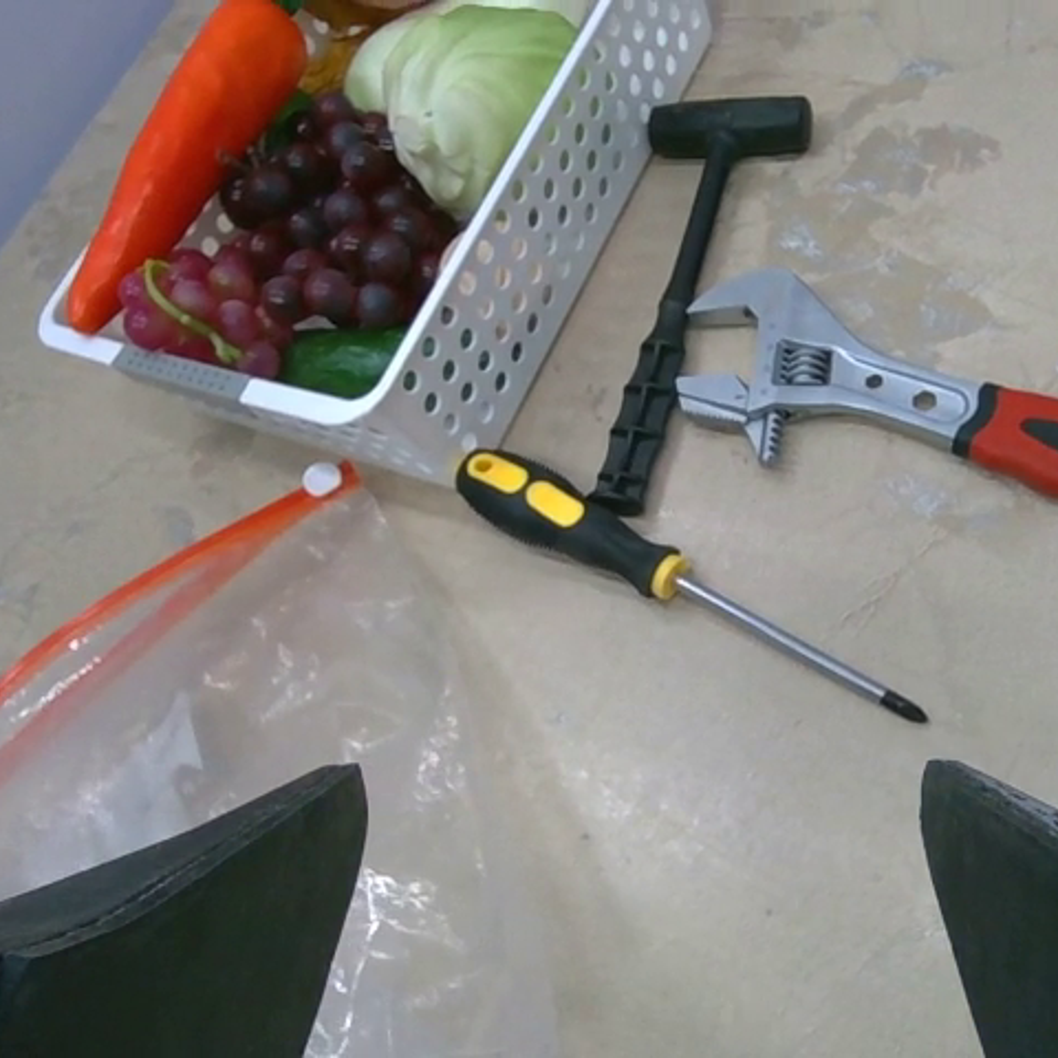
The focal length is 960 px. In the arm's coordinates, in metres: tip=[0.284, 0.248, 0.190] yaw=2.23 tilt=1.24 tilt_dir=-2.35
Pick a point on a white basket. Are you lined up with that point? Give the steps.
White basket: at (435, 413)
Going straight down, the gripper lands at: (836, 909)
Gap right in the image ≈ -0.125 m
Gap up in the image ≈ 0.177 m
Image right, in the arm's axes = (cos(yaw), sin(yaw)) = (cos(2.23), sin(2.23)) = (-0.612, 0.790)
Image up, in the arm's axes = (-sin(yaw), cos(yaw)) = (-0.790, -0.612)
Move = gap right × image right + gap up × image up = -0.125 × (-0.612, 0.790) + 0.177 × (-0.790, -0.612) = (-0.063, -0.207) m
Goal = tip + move = (0.284, 0.248) + (-0.063, -0.207) = (0.221, 0.041) m
Distance to move = √((-0.063)² + (-0.207)²) = 0.216 m
Lined up (within 0.02 m)? 0.216 ≥ 0.02, so no
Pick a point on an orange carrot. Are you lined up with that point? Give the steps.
Orange carrot: at (232, 82)
Going straight down, the gripper lands at: (836, 909)
Gap right in the image ≈ -0.213 m
Gap up in the image ≈ 0.340 m
Image right, in the arm's axes = (cos(yaw), sin(yaw)) = (cos(2.23), sin(2.23)) = (-0.612, 0.790)
Image up, in the arm's axes = (-sin(yaw), cos(yaw)) = (-0.790, -0.612)
Move = gap right × image right + gap up × image up = -0.213 × (-0.612, 0.790) + 0.340 × (-0.790, -0.612) = (-0.138, -0.376) m
Goal = tip + move = (0.284, 0.248) + (-0.138, -0.376) = (0.146, -0.128) m
Distance to move = √((-0.138)² + (-0.376)²) = 0.401 m
Lined up (within 0.02 m)? 0.401 ≥ 0.02, so no
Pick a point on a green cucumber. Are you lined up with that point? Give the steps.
Green cucumber: at (338, 362)
Going straight down, the gripper lands at: (836, 909)
Gap right in the image ≈ -0.181 m
Gap up in the image ≈ 0.221 m
Image right, in the arm's axes = (cos(yaw), sin(yaw)) = (cos(2.23), sin(2.23)) = (-0.612, 0.790)
Image up, in the arm's axes = (-sin(yaw), cos(yaw)) = (-0.790, -0.612)
Move = gap right × image right + gap up × image up = -0.181 × (-0.612, 0.790) + 0.221 × (-0.790, -0.612) = (-0.064, -0.278) m
Goal = tip + move = (0.284, 0.248) + (-0.064, -0.278) = (0.220, -0.030) m
Distance to move = √((-0.064)² + (-0.278)²) = 0.285 m
Lined up (within 0.02 m)? 0.285 ≥ 0.02, so no
